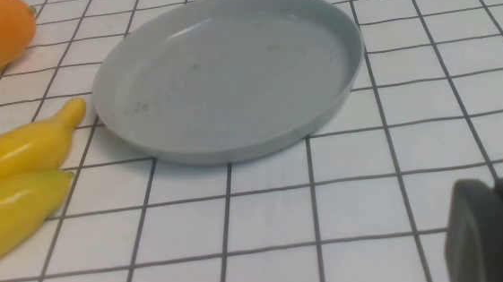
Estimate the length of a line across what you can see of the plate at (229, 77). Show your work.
Real span ≈ 18.7 cm
Edge pixels: (95, 104), (362, 51)
Span in the image = √((362 - 95)² + (104 - 51)²) = 272 px
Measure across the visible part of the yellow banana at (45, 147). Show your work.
Real span ≈ 3.1 cm
Edge pixels: (33, 122), (56, 168)
Span in the image = √((56 - 33)² + (168 - 122)²) = 51 px
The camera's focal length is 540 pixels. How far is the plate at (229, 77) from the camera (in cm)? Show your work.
Distance = focal length × real span / span in the image = 540 × 18.7 / 272 = 37.1 cm
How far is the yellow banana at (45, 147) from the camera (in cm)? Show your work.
Distance = focal length × real span / span in the image = 540 × 3.1 / 51 = 32.8 cm
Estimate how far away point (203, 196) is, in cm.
31.4
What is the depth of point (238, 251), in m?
0.281
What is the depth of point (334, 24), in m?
0.414
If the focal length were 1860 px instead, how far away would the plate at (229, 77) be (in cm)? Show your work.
Distance = focal length × real span / span in the image = 1860 × 18.7 / 272 = 127.9 cm
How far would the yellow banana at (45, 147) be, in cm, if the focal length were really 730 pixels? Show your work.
Distance = focal length × real span / span in the image = 730 × 3.1 / 51 = 44.4 cm
